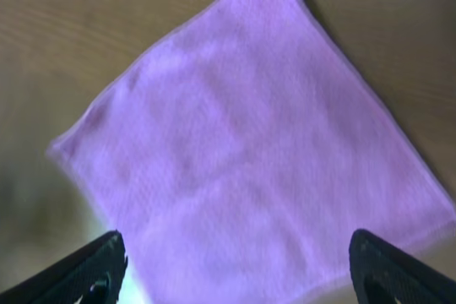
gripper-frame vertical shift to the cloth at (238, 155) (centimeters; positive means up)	-5
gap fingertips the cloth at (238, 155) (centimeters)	19
